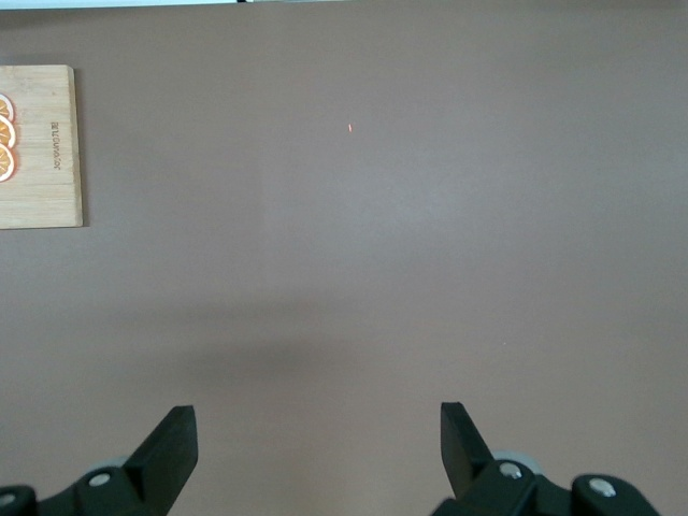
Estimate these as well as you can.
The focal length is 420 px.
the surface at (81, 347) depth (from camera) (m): 0.644
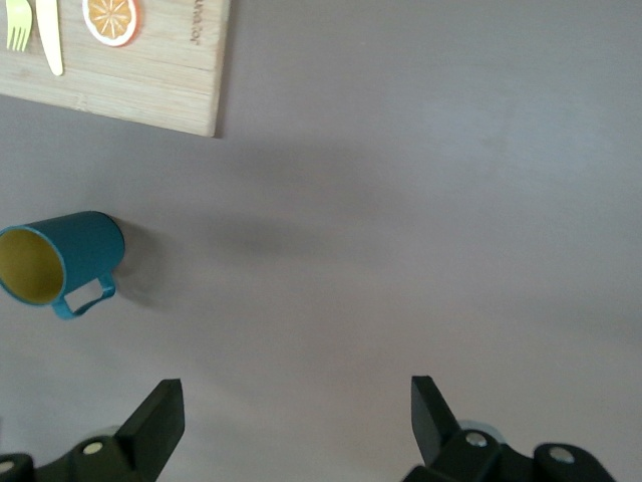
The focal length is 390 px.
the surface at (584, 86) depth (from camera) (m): 0.347
